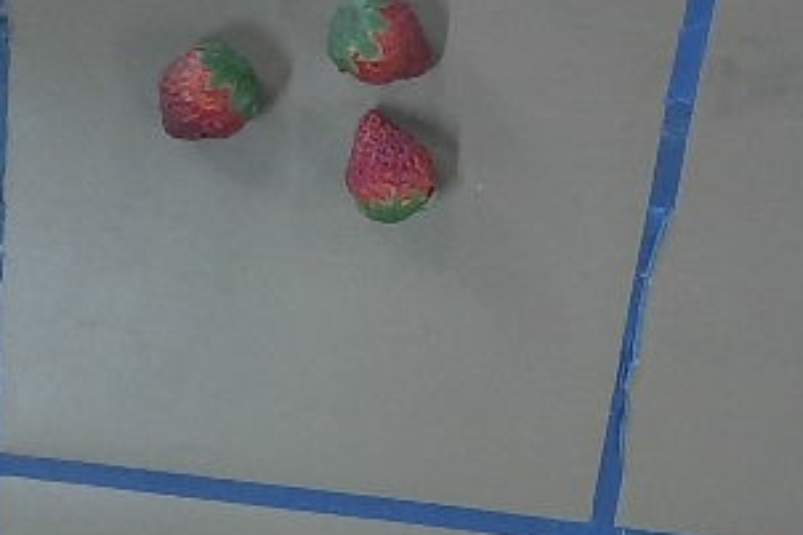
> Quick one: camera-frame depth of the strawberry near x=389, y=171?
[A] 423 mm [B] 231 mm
[A]
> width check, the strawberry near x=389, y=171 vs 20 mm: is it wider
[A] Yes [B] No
[A]
